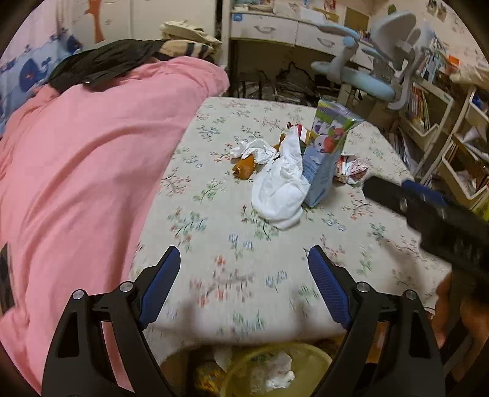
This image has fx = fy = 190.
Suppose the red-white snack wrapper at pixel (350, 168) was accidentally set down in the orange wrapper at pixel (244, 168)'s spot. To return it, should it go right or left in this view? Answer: right
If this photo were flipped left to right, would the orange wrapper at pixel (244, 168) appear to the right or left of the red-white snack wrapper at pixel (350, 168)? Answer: right
